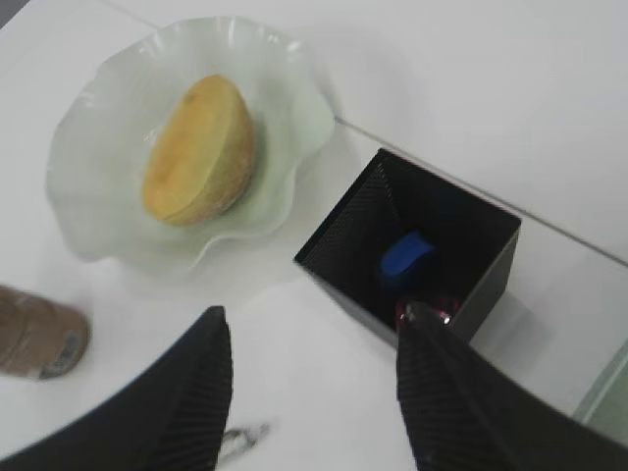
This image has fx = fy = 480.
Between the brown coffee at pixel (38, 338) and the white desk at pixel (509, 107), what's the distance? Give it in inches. 14.0 inches
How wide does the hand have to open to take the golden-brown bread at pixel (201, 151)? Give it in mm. 70 millimetres
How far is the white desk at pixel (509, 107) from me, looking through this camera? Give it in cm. 34.5 centimetres
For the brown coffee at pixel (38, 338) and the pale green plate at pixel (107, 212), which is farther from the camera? the pale green plate
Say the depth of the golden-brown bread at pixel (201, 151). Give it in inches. 12.8 inches
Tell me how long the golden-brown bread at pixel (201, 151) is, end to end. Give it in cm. 10.9 centimetres
